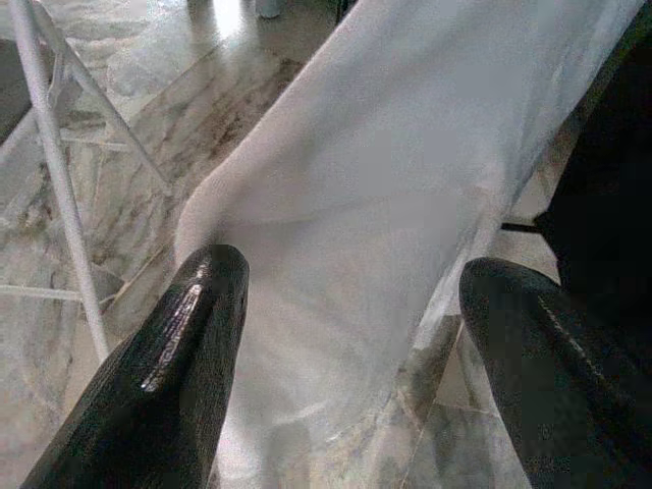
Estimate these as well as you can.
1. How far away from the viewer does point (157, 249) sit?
Approx. 84.9 cm
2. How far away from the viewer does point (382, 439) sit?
Approx. 69.8 cm
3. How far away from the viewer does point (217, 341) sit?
Approx. 7.0 cm
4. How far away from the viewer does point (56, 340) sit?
Approx. 75.2 cm
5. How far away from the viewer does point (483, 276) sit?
Approx. 9.2 cm
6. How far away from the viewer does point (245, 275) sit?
Approx. 9.0 cm
